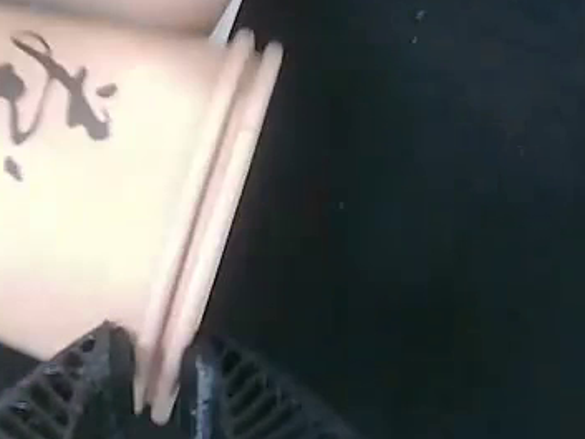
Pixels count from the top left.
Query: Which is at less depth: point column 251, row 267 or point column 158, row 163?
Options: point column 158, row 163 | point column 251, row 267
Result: point column 158, row 163
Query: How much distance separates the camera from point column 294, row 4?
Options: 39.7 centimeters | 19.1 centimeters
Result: 19.1 centimeters
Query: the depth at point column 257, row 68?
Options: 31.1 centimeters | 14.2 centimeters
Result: 14.2 centimeters
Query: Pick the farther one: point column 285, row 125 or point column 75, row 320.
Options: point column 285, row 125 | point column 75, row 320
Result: point column 285, row 125
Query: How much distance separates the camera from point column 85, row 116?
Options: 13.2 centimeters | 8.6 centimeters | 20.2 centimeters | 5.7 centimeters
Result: 13.2 centimeters
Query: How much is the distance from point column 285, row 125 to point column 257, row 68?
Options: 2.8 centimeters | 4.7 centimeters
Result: 4.7 centimeters
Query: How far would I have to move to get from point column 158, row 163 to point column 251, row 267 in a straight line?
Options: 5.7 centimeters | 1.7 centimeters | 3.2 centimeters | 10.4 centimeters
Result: 5.7 centimeters
